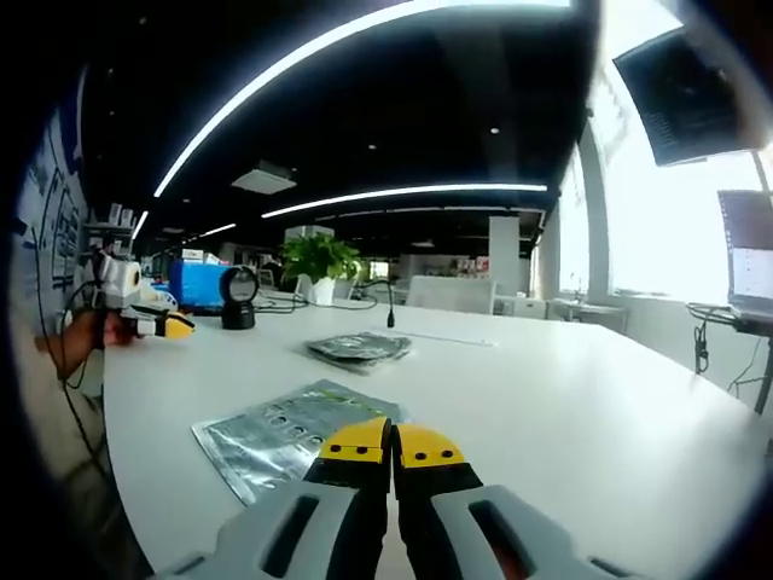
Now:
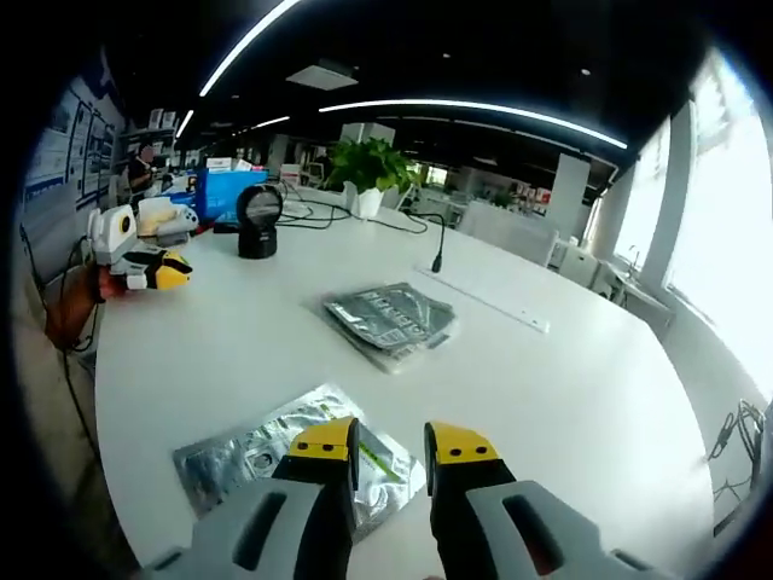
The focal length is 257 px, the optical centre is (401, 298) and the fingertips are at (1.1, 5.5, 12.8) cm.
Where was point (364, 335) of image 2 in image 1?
[344, 354]
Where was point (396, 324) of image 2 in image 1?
[367, 349]
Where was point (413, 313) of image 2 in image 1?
[378, 344]
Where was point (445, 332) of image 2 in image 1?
[405, 351]
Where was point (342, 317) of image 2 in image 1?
[323, 350]
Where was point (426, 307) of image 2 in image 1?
[388, 340]
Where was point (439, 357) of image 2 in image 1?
[404, 365]
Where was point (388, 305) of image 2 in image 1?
[357, 341]
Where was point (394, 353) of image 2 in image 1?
[369, 362]
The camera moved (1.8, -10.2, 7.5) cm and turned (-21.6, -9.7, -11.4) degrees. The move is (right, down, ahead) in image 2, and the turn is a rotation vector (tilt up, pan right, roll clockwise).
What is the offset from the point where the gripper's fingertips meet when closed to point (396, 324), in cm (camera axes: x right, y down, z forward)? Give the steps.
Match in image 1: (367, 349)
Lens distortion: small
With the camera's turn undone = (367, 349) rotated by (21.6, 9.7, 11.4) degrees = (411, 248)
Parallax in y = 248 - 324 = -76 px
Pixels from centre = 248 - 298 = -50 px
Depth = (focal length * move down - pixels from centre * move ahead) / parallax = (257 * (-10.2) - (-50) * 7.5) / (-76) = (-2621.4 - (-375)) / (-76) = -2246.4 / (-76) = 29.6 cm
Right of the camera = (x - centre x) * depth / focal length = (396 - 401) * 29.6 / 257 = -0.6 cm
Down from the camera = (y - centre y) * depth / focal length = (324 - 298) * 29.6 / 257 = 3.0 cm
From the fingertips = (right, down, depth) - fingertips = (-0.6, 3.0, 29.6) - (1.1, 5.5, 12.8) = (-1.7, -2.5, 16.8) cm
Is that point where the fingertips would close? no
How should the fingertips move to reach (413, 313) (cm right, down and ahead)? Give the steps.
Match in image 1: (378, 344)
Lens distortion: small
With the camera's turn undone = (378, 344) rotated by (21.6, 9.7, 11.4) degrees = (423, 245)
Parallax in y = 245 - 313 = -68 px
Pixels from centre = 245 - 298 = -53 px
Depth = (focal length * move down - pixels from centre * move ahead) / parallax = (257 * (-10.2) - (-53) * 7.5) / (-68) = (-2621.4 - (-397.5)) / (-68) = -2223.9 / (-68) = 32.7 cm
Right of the camera = (x - centre x) * depth / focal length = (413 - 401) * 32.7 / 257 = 1.5 cm
Down from the camera = (y - centre y) * depth / focal length = (313 - 298) * 32.7 / 257 = 1.9 cm
From the fingertips = (right, down, depth) - fingertips = (1.5, 1.9, 32.7) - (1.1, 5.5, 12.8) = (0.4, -3.6, 19.9) cm
Is that point where the fingertips would close? no
